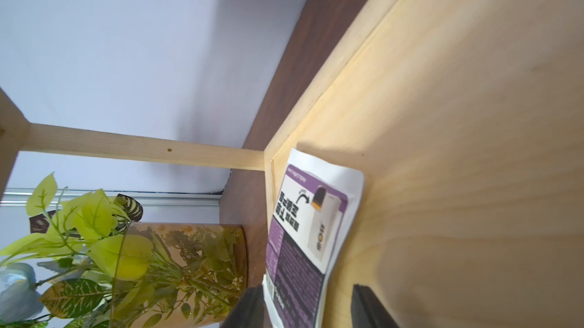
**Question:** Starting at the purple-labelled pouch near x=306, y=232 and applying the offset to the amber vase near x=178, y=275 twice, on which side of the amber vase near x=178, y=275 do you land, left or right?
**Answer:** left

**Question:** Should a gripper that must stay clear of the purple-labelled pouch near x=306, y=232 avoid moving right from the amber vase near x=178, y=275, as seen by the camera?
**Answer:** yes

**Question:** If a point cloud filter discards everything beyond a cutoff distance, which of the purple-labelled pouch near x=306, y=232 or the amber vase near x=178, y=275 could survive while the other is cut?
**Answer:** the purple-labelled pouch

